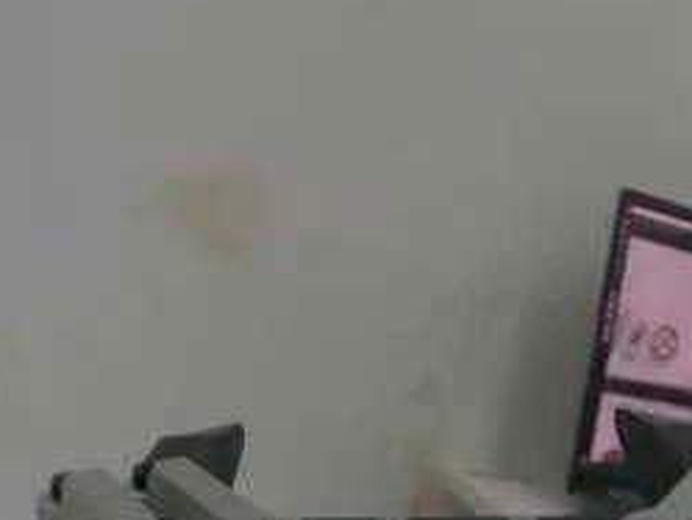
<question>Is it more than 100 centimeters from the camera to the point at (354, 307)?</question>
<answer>no</answer>
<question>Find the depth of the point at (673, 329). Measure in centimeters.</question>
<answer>77.3 centimeters</answer>
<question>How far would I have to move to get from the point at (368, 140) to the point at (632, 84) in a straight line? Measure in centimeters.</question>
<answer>26.5 centimeters</answer>
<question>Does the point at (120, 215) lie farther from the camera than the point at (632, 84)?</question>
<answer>no</answer>
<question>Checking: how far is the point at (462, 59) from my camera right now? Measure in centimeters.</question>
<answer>77.2 centimeters</answer>
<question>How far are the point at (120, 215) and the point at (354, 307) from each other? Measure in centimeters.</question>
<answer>19.9 centimeters</answer>
